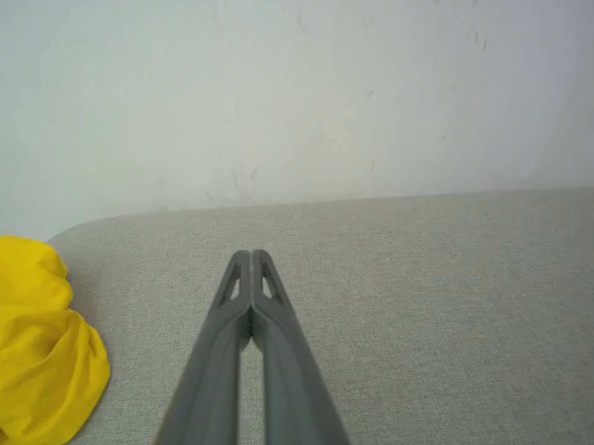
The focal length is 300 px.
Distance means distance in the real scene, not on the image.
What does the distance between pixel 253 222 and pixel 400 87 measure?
349 millimetres

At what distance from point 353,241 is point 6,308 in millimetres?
329

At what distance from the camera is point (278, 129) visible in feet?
1.773

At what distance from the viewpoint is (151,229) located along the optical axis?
0.402 meters

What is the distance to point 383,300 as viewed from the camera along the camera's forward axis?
0.288 m

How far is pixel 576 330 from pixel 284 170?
1.478 feet

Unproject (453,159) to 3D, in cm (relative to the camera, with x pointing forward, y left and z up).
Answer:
(63.3, -30.3, 12.3)

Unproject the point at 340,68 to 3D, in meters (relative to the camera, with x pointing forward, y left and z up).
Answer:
(0.498, -0.069, 0.249)

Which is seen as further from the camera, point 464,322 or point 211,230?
point 211,230

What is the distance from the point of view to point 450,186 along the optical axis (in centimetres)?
66.9

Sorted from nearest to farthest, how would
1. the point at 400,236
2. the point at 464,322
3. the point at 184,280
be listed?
1. the point at 464,322
2. the point at 184,280
3. the point at 400,236

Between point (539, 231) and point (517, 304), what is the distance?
0.154m

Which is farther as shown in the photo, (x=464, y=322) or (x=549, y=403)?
(x=464, y=322)

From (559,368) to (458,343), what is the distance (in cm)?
7.0

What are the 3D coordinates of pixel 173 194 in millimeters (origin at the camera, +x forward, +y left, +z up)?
(581, 244, 55)

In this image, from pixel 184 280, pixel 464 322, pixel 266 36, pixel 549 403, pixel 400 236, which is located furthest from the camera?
pixel 266 36

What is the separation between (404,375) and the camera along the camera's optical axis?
0.762 ft

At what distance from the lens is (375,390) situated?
22.3cm

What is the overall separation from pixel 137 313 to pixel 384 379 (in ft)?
0.715

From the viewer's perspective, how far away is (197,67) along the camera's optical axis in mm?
461

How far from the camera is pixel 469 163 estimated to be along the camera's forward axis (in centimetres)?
64.3

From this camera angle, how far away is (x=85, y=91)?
17.65 inches

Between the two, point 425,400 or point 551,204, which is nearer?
point 425,400
